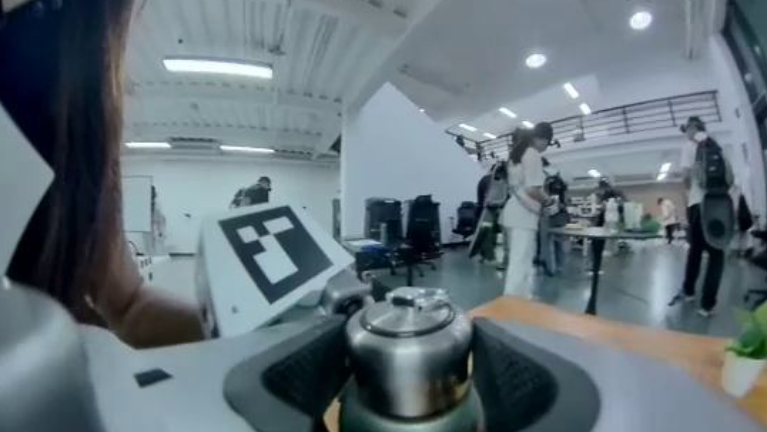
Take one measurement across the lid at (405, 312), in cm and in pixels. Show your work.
True size ≈ 4.3 cm
Edge pixels: (362, 312), (454, 312)
Size in pixels = 454 - 362 = 92 px
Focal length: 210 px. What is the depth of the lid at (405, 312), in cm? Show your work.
Depth = focal length · true size / size in pixels = 210 · 4.3 / 92 = 9.8 cm
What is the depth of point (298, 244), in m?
0.124
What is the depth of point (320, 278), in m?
0.118
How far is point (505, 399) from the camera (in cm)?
6.7
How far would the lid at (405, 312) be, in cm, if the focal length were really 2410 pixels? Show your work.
Depth = focal length · true size / size in pixels = 2410 · 4.3 / 92 = 112.6 cm
